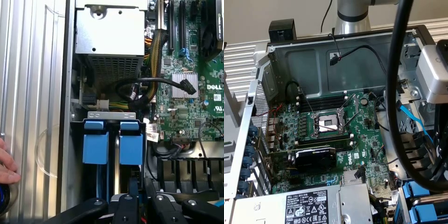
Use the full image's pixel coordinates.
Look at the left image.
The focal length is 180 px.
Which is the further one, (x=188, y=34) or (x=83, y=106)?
(x=188, y=34)

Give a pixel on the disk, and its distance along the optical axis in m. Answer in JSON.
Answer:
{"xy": [96, 149], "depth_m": 0.169}

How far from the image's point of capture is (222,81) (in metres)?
0.309

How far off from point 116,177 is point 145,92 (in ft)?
0.391

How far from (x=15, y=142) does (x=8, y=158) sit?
0.039 meters

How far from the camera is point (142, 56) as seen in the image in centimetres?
16.9

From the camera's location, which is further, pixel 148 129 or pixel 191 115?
pixel 191 115

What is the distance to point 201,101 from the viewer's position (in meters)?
0.307

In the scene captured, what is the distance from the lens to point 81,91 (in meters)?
0.188

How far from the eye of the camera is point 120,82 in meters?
0.246

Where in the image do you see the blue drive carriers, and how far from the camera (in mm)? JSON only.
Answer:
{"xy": [131, 150], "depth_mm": 168}

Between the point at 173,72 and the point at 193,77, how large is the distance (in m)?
0.035

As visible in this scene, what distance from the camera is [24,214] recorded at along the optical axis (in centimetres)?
32.4

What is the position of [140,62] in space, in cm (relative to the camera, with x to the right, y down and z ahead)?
(2.8, -4.9, 18.3)

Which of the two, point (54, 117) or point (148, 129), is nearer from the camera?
point (148, 129)

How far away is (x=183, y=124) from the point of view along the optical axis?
1.000 ft

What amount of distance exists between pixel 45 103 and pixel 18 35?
14.1 centimetres

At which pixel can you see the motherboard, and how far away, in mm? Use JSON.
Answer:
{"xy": [210, 93], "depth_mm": 308}

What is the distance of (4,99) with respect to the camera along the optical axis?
0.348m

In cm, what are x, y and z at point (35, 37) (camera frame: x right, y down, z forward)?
(-14.4, -13.9, 35.7)
